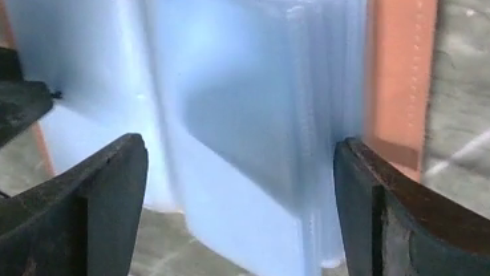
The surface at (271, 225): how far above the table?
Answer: 0.7 inches.
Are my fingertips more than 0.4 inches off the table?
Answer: Yes.
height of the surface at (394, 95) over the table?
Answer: 0.0 inches.
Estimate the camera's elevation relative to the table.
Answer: 5.3 inches.
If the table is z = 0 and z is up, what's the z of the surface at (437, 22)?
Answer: 0.0 inches.
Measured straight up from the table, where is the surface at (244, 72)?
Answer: 0.7 inches.
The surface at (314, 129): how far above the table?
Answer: 0.7 inches.
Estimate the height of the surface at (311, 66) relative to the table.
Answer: 0.7 inches.
